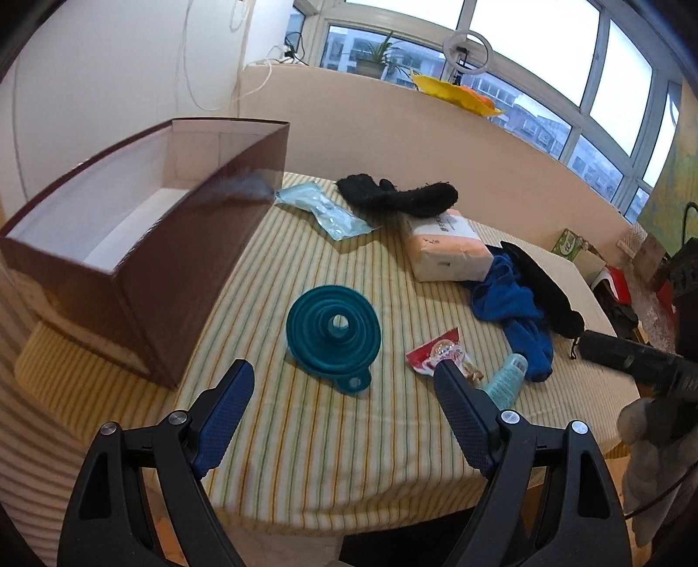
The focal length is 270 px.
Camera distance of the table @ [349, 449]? 14.5 cm
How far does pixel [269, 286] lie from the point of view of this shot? 22.4 cm
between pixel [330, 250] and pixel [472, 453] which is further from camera pixel [330, 250]
